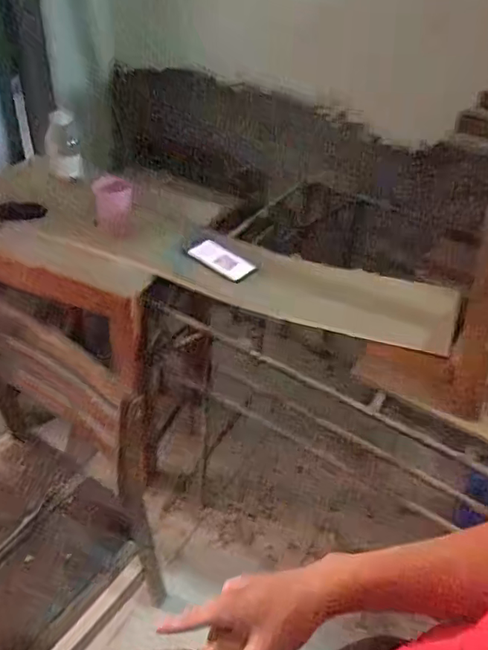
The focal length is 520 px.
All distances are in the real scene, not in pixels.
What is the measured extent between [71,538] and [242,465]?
52.3 centimetres

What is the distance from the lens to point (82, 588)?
3.112ft

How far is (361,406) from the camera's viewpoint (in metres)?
0.964

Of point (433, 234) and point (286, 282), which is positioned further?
point (433, 234)

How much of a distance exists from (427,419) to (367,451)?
0.483ft

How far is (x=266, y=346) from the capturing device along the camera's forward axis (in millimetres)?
1030

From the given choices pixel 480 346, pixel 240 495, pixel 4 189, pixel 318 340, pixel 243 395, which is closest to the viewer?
pixel 480 346

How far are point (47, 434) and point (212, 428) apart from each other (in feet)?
1.314

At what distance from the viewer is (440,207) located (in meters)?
1.255

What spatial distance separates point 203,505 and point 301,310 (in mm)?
694

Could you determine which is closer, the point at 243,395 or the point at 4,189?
the point at 243,395

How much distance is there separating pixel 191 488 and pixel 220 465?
0.374 feet

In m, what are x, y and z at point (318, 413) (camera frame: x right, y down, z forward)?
(0.146, 0.174, 1.029)

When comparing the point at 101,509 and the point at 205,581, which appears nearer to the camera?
the point at 101,509

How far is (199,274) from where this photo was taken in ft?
3.673

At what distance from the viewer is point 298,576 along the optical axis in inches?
17.84

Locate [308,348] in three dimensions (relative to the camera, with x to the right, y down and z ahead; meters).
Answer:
(0.126, 0.046, 1.018)

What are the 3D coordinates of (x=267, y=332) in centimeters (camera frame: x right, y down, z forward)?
(4.7, 1.4, 104.6)

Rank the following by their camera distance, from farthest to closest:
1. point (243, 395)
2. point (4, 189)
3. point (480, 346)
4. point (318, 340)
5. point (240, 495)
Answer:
point (240, 495) → point (4, 189) → point (243, 395) → point (318, 340) → point (480, 346)

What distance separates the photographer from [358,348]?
0.999 m

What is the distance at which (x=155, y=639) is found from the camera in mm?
1267

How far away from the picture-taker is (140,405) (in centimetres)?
131.9

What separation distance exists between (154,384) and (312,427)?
1.399 feet
